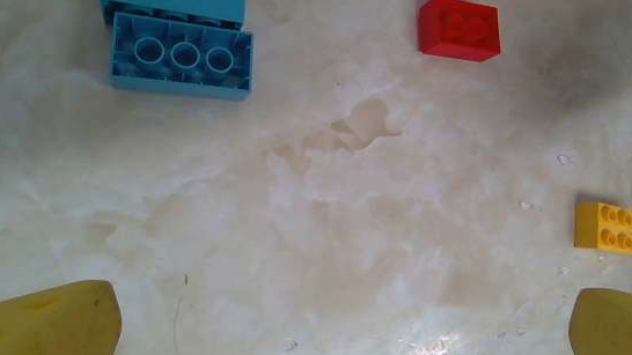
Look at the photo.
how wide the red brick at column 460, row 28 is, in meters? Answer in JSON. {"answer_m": 0.036}
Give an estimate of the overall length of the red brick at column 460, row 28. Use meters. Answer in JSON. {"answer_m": 0.054}
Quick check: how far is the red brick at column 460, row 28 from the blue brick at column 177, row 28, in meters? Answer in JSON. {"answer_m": 0.168}
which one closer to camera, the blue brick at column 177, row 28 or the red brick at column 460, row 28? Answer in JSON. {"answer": "blue brick"}
